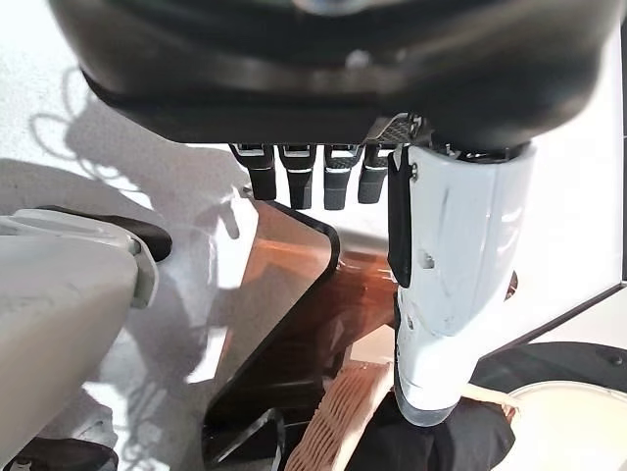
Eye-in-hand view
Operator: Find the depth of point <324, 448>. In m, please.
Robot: 0.252
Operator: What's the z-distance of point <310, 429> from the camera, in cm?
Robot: 28.3
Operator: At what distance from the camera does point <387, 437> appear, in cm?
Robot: 25.6
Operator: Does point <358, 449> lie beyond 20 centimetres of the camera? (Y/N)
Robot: Y
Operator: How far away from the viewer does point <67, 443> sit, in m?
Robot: 0.454
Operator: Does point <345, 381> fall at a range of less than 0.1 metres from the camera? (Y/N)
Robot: N
